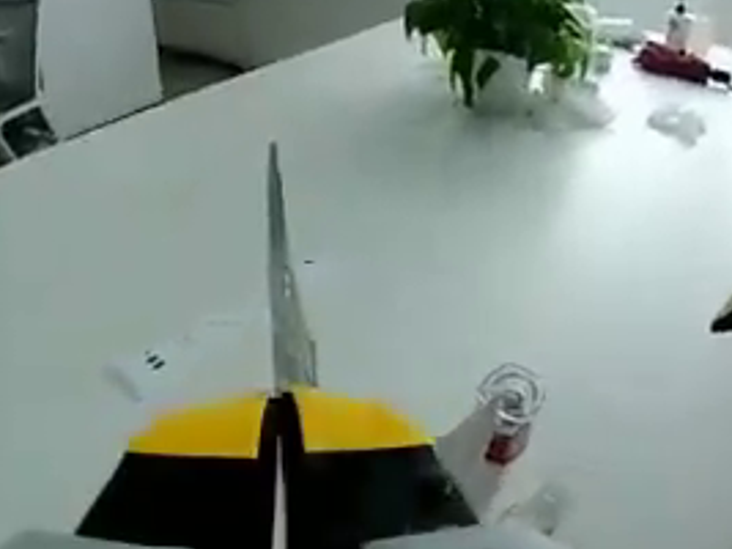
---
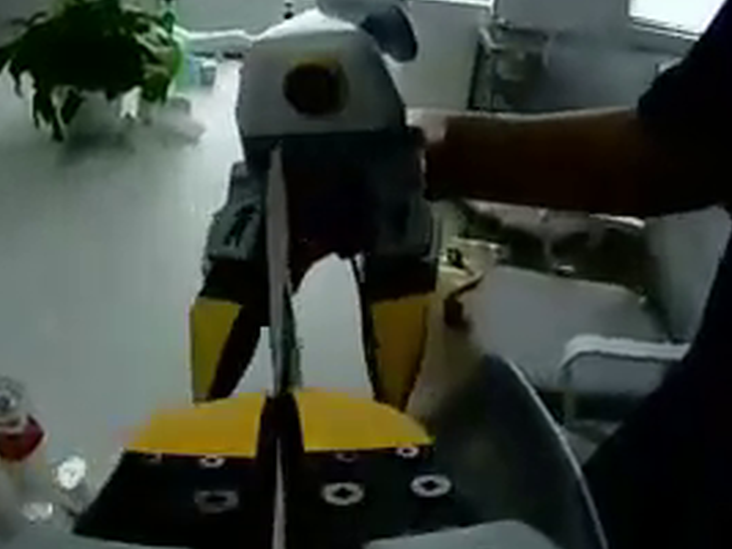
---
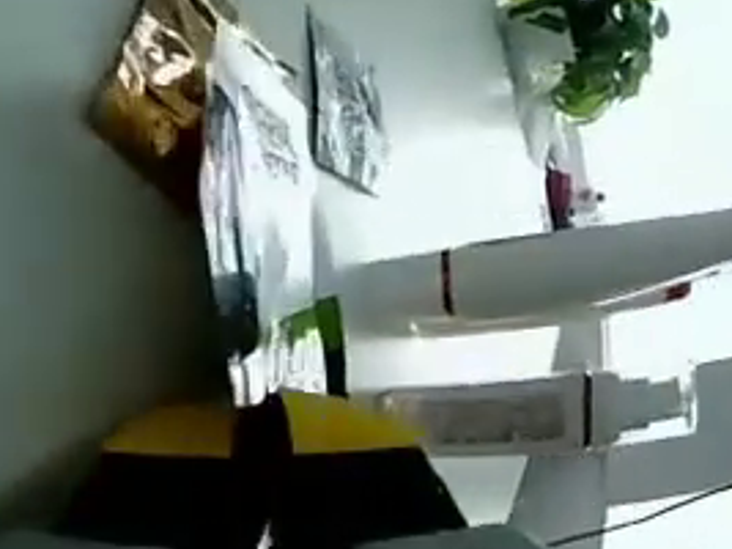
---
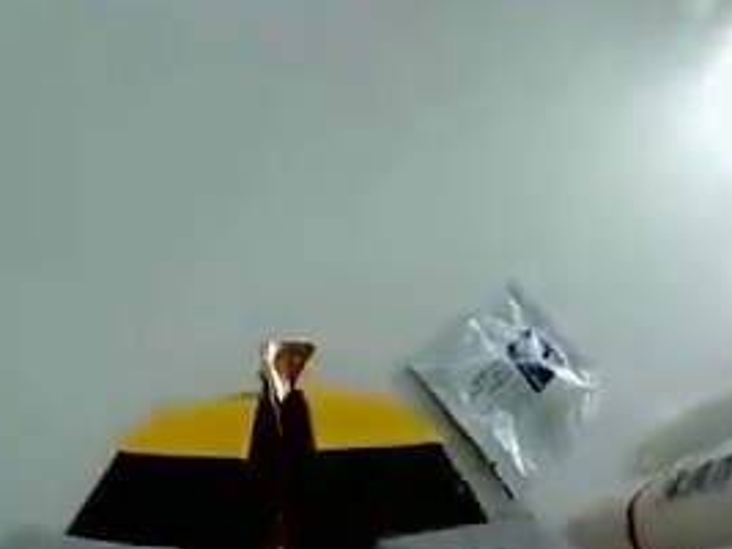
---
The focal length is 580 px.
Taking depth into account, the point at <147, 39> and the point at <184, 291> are 11.4 cm apart.
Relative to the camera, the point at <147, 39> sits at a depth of 21.3 cm.
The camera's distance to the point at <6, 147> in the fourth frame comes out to 17.2 cm.
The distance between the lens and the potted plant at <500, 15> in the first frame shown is 94.1 cm.
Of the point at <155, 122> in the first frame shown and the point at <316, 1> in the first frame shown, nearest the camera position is the point at <155, 122> in the first frame shown.
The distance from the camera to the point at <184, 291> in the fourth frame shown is 17.9 cm.
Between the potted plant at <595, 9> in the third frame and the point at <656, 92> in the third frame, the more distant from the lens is the point at <656, 92> in the third frame.
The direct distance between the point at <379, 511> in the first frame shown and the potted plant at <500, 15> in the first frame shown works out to 102.0 cm.
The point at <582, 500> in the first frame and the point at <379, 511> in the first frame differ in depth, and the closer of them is the point at <379, 511> in the first frame.
